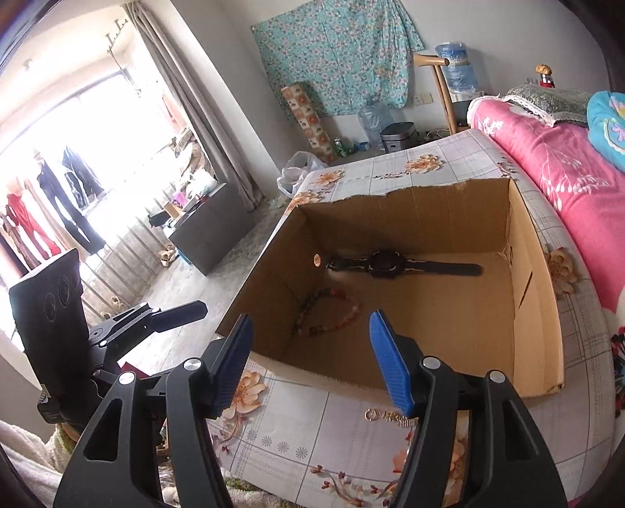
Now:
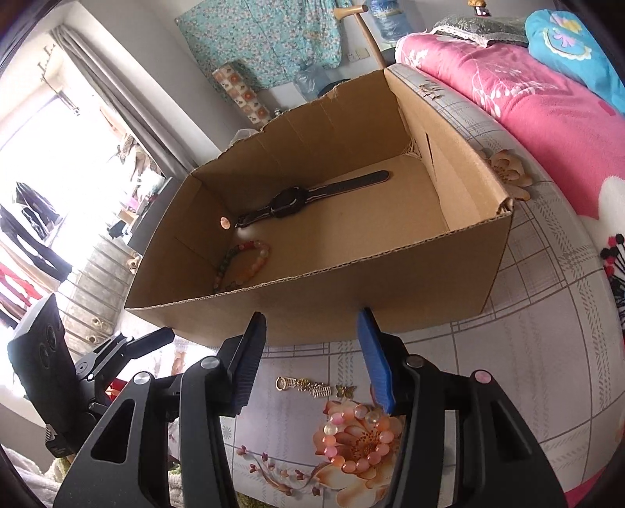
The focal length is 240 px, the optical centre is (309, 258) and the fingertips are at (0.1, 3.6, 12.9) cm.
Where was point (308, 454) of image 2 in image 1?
[386, 472]
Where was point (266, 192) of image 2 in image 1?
[365, 245]
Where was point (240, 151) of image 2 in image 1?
[358, 205]
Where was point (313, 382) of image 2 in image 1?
[400, 415]
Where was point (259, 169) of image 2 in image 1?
[366, 222]
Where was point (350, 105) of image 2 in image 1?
[470, 199]
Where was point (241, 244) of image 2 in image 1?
[332, 289]
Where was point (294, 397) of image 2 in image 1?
[381, 426]
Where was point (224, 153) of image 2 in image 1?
[340, 200]
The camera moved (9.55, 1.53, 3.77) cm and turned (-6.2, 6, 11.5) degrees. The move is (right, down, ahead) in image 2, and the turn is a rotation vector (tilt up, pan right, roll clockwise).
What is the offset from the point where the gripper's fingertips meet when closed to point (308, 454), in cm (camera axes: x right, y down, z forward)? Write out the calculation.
Match in image 1: (386, 472)
Lens distortion: too large to triangulate
Depth by eye: about 14.4 cm
Right of the camera: about -0.1 cm
Down from the camera: about 15.6 cm
Offset = (right, down, depth) - fingertips = (-0.1, 15.6, 14.4) - (0.1, 3.6, 12.9) = (-0.2, 12.0, 1.5) cm
Between the fingers? no
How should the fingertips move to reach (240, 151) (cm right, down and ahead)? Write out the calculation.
Match in image 1: (358, 205)
Lens distortion: too large to triangulate
Depth by eye: about 28.3 cm
Right of the camera: about -9.1 cm
Down from the camera: about -14.0 cm
Offset = (right, down, depth) - fingertips = (-9.1, -14.0, 28.3) - (0.1, 3.6, 12.9) = (-9.2, -17.6, 15.4) cm
Between the fingers? no
